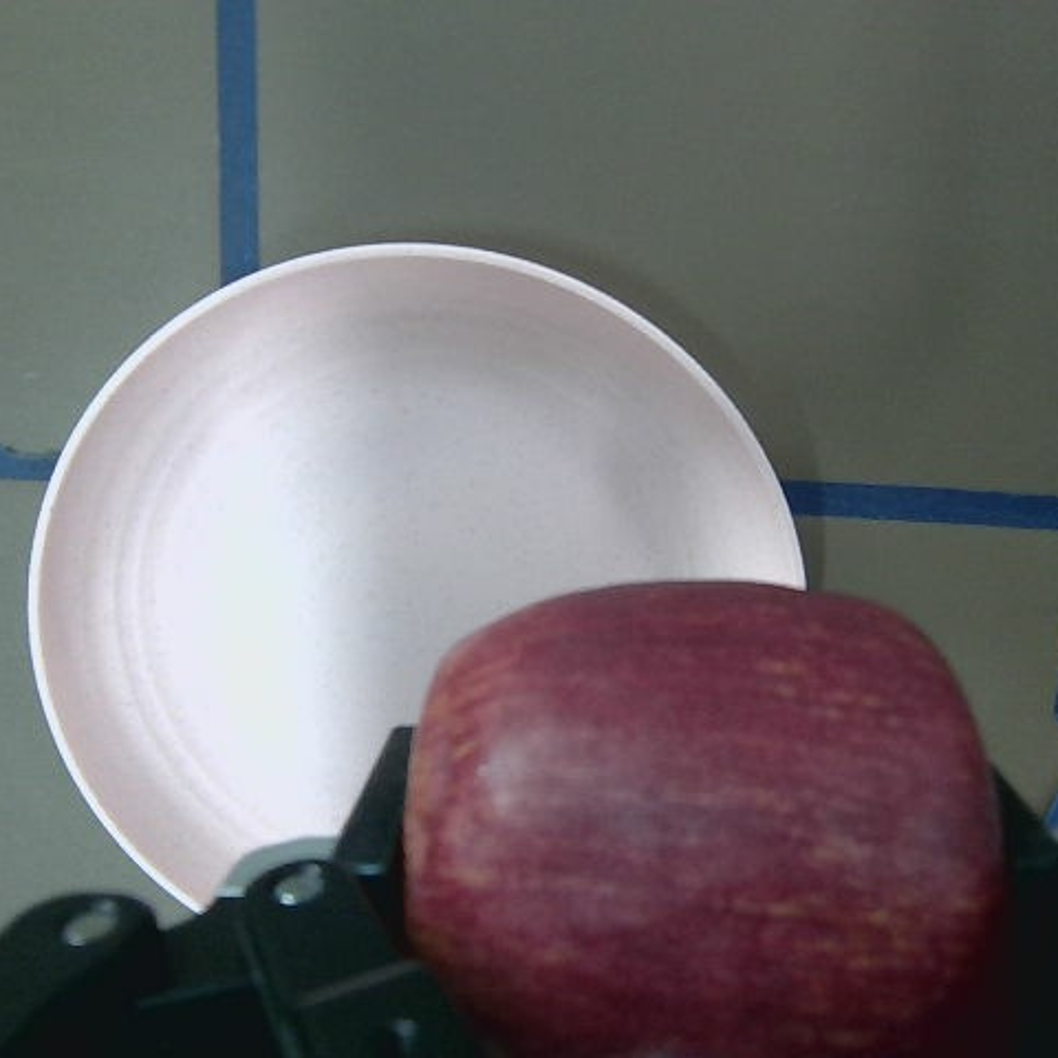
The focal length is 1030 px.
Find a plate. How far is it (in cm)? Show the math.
Position in the image: (375, 450)
Edges: (39, 690), (678, 347)
Size in the image = √((678 − 39)² + (690 − 347)²) = 725 px
Real size ≈ 18.4 cm
Distance from the camera = focal length × real size ÷ size in the image = 1030 × 18.4 ÷ 725 = 26.1 cm
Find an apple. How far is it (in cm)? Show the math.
Position in the image: (704, 827)
Edges: (406, 819), (997, 819)
Size in the image = 997 − 406 = 591 px
Real size ≈ 6.7 cm
Distance from the camera = focal length × real size ÷ size in the image = 1030 × 6.7 ÷ 591 = 11.7 cm
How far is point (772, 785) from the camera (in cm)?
10.9
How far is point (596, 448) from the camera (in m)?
0.27
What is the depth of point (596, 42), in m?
0.26
